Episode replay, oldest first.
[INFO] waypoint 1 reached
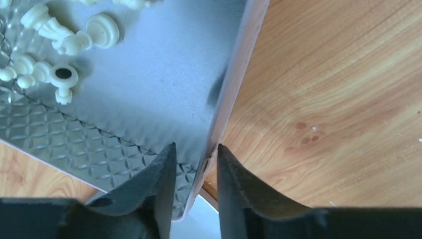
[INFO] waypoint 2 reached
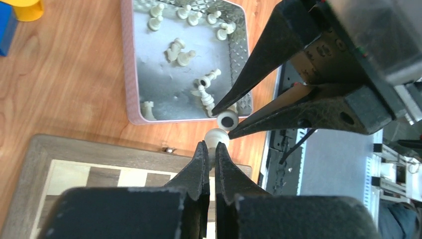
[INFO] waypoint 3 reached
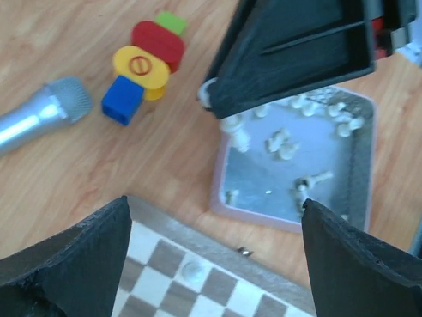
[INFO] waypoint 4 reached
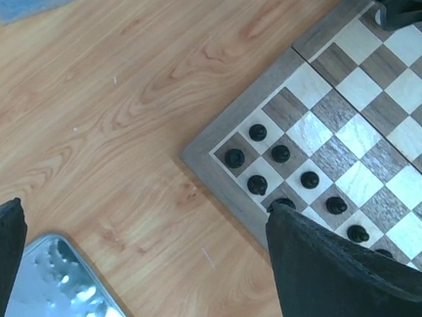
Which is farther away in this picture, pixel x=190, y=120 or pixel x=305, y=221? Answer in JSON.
{"result": "pixel x=190, y=120"}
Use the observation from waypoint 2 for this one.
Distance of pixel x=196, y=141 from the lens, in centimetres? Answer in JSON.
{"result_cm": 32.6}
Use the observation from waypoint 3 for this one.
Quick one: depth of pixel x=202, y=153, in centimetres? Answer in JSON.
{"result_cm": 43.6}
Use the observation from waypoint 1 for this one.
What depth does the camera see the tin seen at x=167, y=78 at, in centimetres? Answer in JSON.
{"result_cm": 16.0}
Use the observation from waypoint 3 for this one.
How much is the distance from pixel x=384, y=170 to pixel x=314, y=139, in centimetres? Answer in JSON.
{"result_cm": 10.8}
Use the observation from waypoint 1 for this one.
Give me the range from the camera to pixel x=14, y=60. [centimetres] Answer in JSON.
{"result_cm": 18.6}
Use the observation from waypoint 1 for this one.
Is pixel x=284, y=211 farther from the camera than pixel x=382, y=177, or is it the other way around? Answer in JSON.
{"result": "pixel x=382, y=177"}
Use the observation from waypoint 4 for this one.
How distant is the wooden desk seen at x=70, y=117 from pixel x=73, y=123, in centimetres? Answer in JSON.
{"result_cm": 0.7}
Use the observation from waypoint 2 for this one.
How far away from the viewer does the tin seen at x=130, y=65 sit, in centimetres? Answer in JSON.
{"result_cm": 24.3}
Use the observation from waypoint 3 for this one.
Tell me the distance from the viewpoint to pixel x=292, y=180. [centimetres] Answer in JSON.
{"result_cm": 44.7}
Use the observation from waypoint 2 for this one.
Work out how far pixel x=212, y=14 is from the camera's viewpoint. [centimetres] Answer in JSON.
{"result_cm": 33.6}
